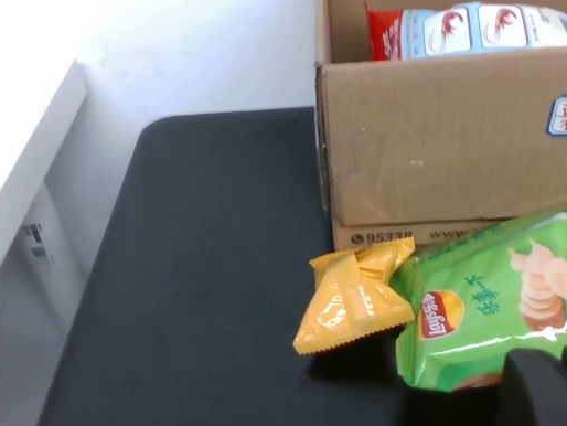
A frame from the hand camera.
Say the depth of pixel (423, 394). 36 cm.
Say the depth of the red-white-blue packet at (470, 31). 47 cm.
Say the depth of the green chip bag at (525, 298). 34 cm.
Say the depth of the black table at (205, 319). 42 cm.
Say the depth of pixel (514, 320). 34 cm.
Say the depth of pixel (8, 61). 63 cm.
